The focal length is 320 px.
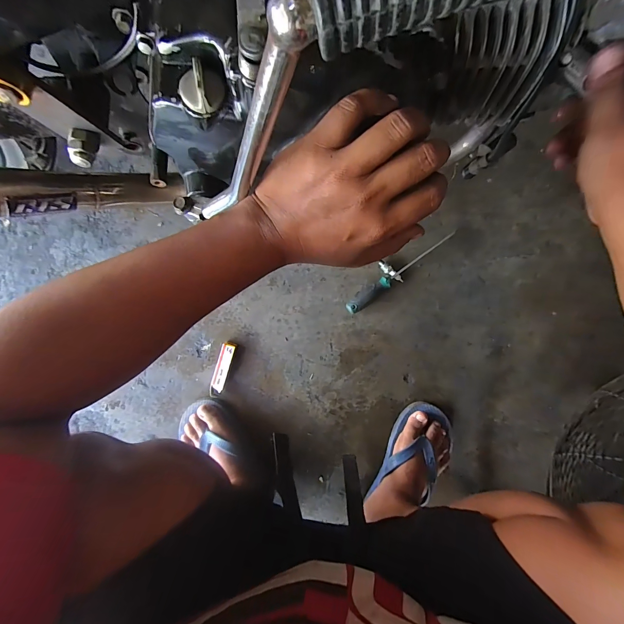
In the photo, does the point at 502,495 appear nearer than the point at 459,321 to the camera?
Yes

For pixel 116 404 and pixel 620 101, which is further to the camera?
pixel 116 404

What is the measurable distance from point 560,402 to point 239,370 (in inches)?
23.65

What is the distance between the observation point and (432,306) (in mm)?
585

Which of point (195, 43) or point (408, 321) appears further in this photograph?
point (408, 321)

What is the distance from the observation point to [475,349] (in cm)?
58.6

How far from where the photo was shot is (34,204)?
0.974ft

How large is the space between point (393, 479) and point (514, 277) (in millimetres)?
425

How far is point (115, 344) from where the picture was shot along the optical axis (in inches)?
8.67

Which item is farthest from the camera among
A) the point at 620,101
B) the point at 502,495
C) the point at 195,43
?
the point at 502,495

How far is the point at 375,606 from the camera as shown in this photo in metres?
0.239

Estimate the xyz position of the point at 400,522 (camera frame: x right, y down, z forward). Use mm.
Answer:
(102, 244, 367)

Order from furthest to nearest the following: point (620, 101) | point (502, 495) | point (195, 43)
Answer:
point (502, 495) > point (620, 101) > point (195, 43)

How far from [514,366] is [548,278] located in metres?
0.174

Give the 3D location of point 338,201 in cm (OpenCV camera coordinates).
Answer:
(1.7, -7.1, 20.2)

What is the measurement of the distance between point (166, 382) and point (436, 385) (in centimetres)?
50.5

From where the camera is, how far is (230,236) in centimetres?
22.4

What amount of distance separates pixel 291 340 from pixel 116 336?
0.379 m

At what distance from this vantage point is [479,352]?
587 millimetres

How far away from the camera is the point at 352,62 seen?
0.688ft

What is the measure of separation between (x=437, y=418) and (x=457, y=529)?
27.2 cm

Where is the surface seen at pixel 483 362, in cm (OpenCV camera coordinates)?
(31.8, 9.4, 58.9)

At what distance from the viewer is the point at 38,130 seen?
0.874ft
